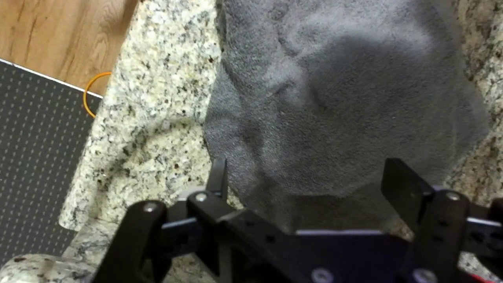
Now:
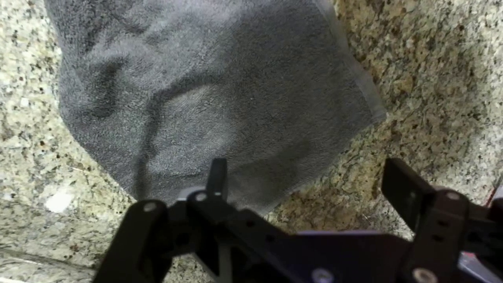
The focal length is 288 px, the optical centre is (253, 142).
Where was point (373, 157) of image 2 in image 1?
[474, 173]
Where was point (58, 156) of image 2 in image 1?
[189, 179]
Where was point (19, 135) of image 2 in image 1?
[155, 158]
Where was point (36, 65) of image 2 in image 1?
[182, 88]
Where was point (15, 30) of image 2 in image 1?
[169, 53]
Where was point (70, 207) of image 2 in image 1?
hidden
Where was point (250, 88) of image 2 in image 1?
[393, 107]
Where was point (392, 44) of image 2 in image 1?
[495, 66]
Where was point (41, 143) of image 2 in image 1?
[176, 166]
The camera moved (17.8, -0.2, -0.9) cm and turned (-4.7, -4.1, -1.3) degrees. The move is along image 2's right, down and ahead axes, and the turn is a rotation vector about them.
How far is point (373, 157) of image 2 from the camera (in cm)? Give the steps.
Same point in image 1: (474, 173)
Lens distortion: small
With the camera's turn undone = (474, 173) rotated by (4.7, 4.1, 1.3) degrees = (507, 156)
Parallax in x = 507 - 373 = 134 px
Pixels from centre = 507 - 253 = 254 px
Depth = (focal length * move right - pixels from centre * move ahead) / parallax = (288 * 17.8 - 254 * (-0.9)) / 134 = (5126.4 - (-228.6)) / 134 = 5355 / 134 = 40.0 cm
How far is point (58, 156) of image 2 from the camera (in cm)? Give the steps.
Same point in image 1: (189, 179)
Lens distortion: small
With the camera's turn undone = (189, 179) rotated by (4.7, 4.1, 1.3) degrees = (210, 154)
Parallax in x = 210 - 58 = 152 px
Pixels from centre = 210 - 253 = -43 px
Depth = (focal length * move right - pixels from centre * move ahead) / parallax = (288 * 17.8 - (-43) * (-0.9)) / 152 = (5126.4 - 38.7) / 152 = 5087.7 / 152 = 33.5 cm
